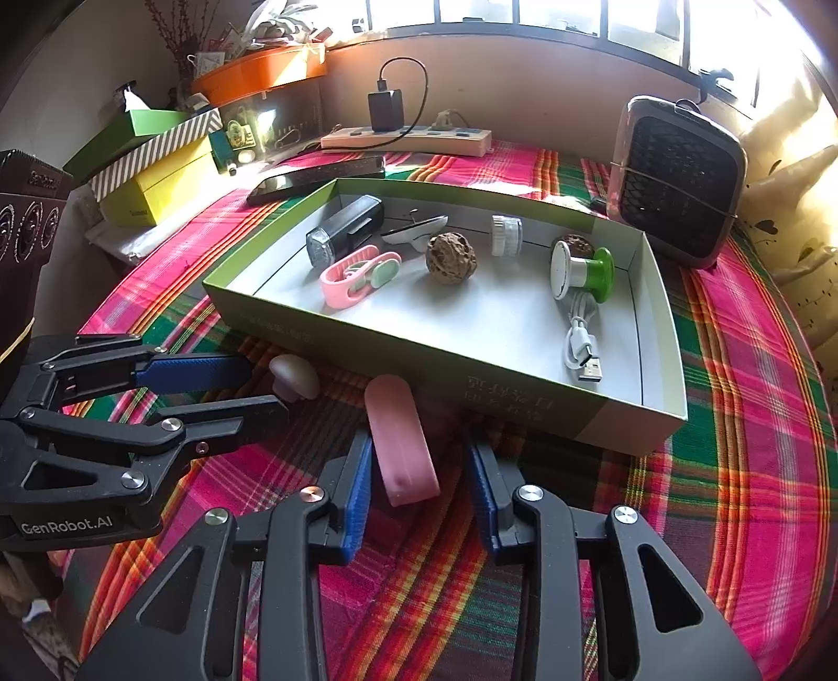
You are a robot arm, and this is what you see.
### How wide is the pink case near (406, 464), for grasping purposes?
0.7 in

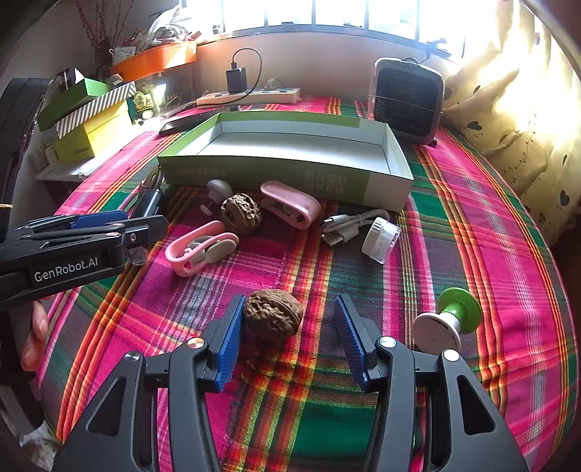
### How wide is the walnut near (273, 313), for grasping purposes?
1.1 in

